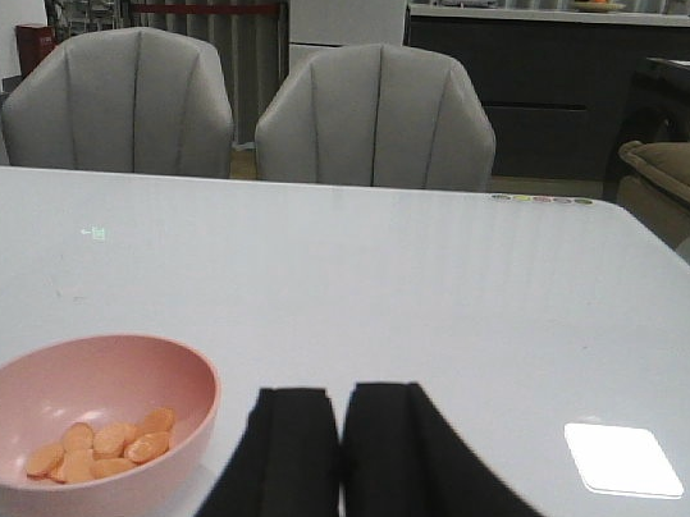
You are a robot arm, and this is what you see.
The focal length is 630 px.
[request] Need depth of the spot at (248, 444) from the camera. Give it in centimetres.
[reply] It's 9.7 centimeters away.
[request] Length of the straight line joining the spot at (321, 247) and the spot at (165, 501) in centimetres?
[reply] I'd say 38.6 centimeters.
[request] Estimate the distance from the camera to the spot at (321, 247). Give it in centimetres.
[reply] It's about 69.6 centimeters away.
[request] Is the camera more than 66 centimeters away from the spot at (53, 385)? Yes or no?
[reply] no
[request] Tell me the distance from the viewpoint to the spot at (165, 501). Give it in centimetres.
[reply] Maybe 34.5 centimeters.
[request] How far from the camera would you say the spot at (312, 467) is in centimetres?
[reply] 9.1 centimeters from the camera.
